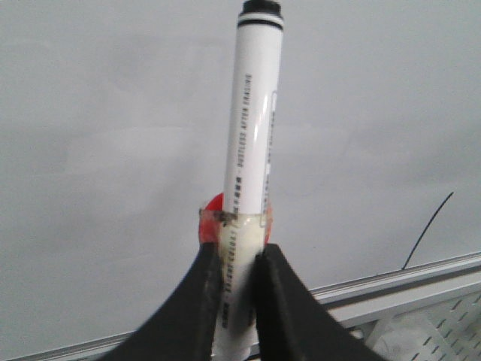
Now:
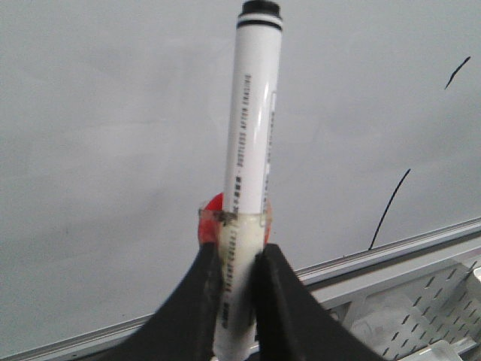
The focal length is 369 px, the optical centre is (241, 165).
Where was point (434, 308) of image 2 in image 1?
[456, 332]
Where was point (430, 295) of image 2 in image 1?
[454, 318]
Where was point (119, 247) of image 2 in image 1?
[158, 250]
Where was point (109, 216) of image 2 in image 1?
[153, 220]
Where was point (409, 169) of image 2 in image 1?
[453, 190]
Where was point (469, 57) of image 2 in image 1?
out of view
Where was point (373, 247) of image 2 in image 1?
[407, 266]
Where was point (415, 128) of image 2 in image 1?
[464, 149]
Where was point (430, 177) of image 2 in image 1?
[472, 200]
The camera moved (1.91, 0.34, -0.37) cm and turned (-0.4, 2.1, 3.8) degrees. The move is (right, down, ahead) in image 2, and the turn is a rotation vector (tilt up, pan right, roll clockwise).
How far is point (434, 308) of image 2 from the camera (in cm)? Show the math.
Same point in image 1: (456, 332)
Lens distortion: small
Without the rotation = (456, 332) rotated by (0.4, -2.1, -3.8) degrees = (448, 312)
Disparity in x = 448 - 434 = 14 px
Pixels from centre = 448 - 241 = 207 px
Depth = (focal length * move right - pixels from centre * move ahead) / disparity = (369 * 1.91 - 207 * (-0.37)) / 14 = (704.79 - (-76.59)) / 14 = 781.38 / 14 = 55.8 cm
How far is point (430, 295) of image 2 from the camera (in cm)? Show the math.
Same point in image 1: (454, 318)
Lens distortion: small
Without the rotation = (454, 318) rotated by (0.4, -2.1, -3.8) degrees = (445, 298)
Disparity in x = 445 - 430 = 15 px
Pixels from centre = 445 - 241 = 204 px
Depth = (focal length * move right - pixels from centre * move ahead) / disparity = (369 * 1.91 - 204 * (-0.37)) / 15 = (704.79 - (-75.48)) / 15 = 780.27 / 15 = 52.0 cm
